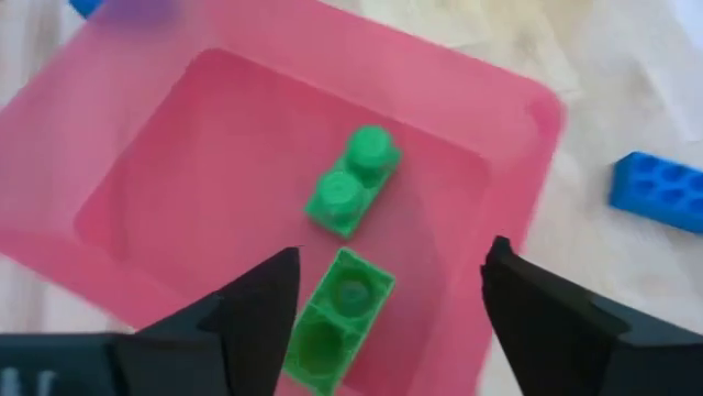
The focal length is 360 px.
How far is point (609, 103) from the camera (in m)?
0.249
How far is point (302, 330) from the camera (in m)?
0.167
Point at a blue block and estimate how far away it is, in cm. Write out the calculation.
Location: (657, 185)
Opposite edges: (652, 218), (669, 161)
Apparent span = √((669 - 652)² + (218 - 161)²) = 59 px
True span ≈ 3.5 cm
Distance from the camera = focal length · true span / apparent span = 360 · 3.5 / 59 = 21.4 cm
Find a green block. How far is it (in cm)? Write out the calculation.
Location: (335, 320)
Opposite edges: (306, 306), (363, 340)
Apparent span = √((363 - 306)² + (340 - 306)²) = 66 px
True span ≈ 3.1 cm
Distance from the camera = focal length · true span / apparent span = 360 · 3.1 / 66 = 16.9 cm
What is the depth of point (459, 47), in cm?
26.7
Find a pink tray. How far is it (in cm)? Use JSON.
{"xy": [177, 130], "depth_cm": 24.5}
